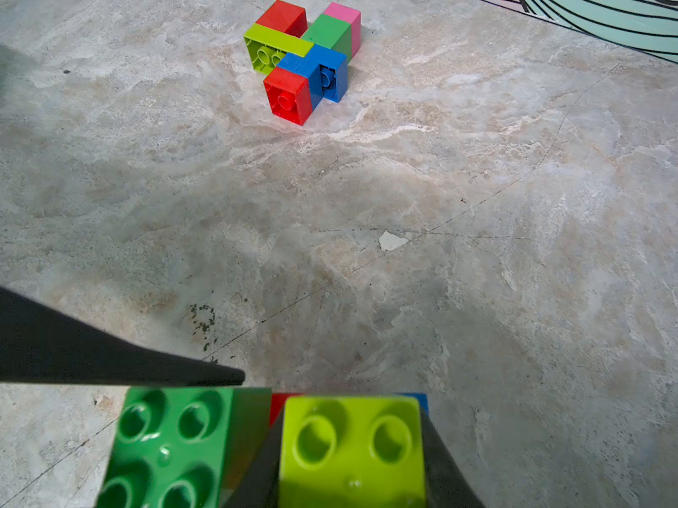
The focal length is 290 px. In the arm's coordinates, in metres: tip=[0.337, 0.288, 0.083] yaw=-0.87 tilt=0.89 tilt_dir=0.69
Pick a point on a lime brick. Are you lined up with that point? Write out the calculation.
Lime brick: pixel (352, 440)
Spot straight below the gripper: (347, 414)
Error right in the image ≈ 0.000 m
Error up in the image ≈ -0.003 m
Image right, in the arm's axes = (cos(yaw), sin(yaw)) = (cos(-0.87), sin(-0.87)) = (0.645, -0.764)
Image up, in the arm's axes = (-sin(yaw), cos(yaw)) = (0.764, 0.645)
Move = error right · image right + error up · image up = 0.000 · (0.645, -0.764) + (-0.003) · (0.764, 0.645) = (-0.002, -0.002) m
New position = tip + move = (0.337, 0.288) + (-0.002, -0.002) = (0.335, 0.286) m
Length of the move = √((-0.002)² + (-0.002)²) = 0.003 m
Lined up (within 0.02 m)? 0.003 < 0.02, so yes
